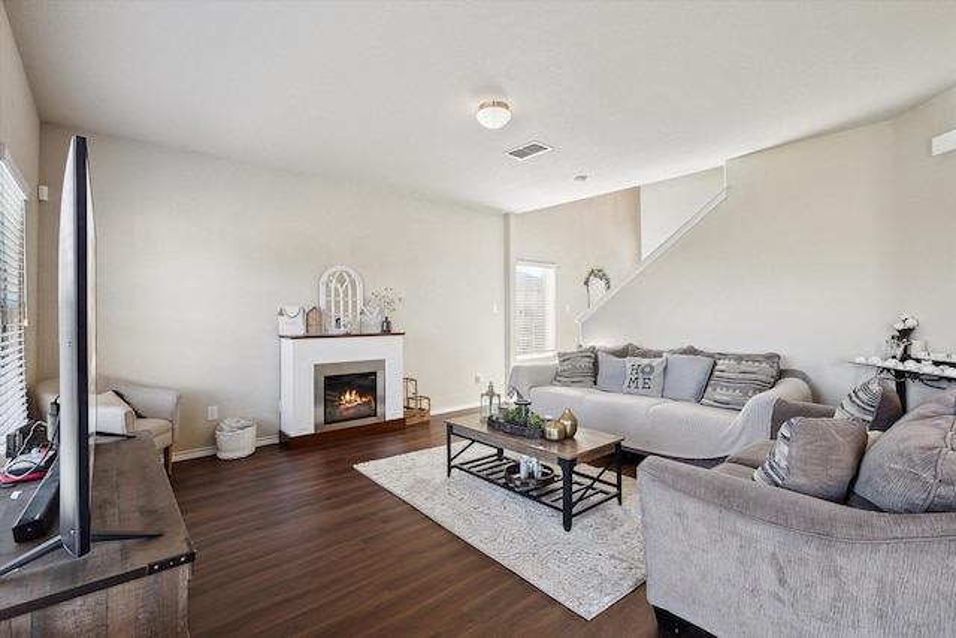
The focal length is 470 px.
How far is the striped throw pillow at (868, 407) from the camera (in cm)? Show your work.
Endpoints: (835, 413), (902, 412)
Actual size ≈ 30.6 cm
Size in pixels = √((902 - 835)² + (413 - 412)²) = 67 px
Depth = focal length × actual size / size in pixels = 470 × 30.6 / 67 = 214.7 cm
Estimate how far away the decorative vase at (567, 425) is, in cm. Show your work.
Endpoints: (565, 408), (573, 438)
Actual size ≈ 19.6 cm
Size in pixels = √((573 - 565)² + (438 - 408)²) = 31 px
Depth = focal length × actual size / size in pixels = 470 × 19.6 / 31 = 297.2 cm
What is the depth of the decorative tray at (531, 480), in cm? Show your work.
Endpoints: (504, 474), (556, 477)
Actual size ≈ 35.5 cm
Size in pixels = √((556 - 504)² + (477 - 474)²) = 52 px
Depth = focal length × actual size / size in pixels = 470 × 35.5 / 52 = 320.9 cm
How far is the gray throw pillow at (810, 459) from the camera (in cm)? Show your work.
Endpoints: (772, 442), (859, 466)
Actual size ≈ 30.3 cm
Size in pixels = √((859 - 772)² + (466 - 442)²) = 90 px
Depth = focal length × actual size / size in pixels = 470 × 30.3 / 90 = 158.2 cm
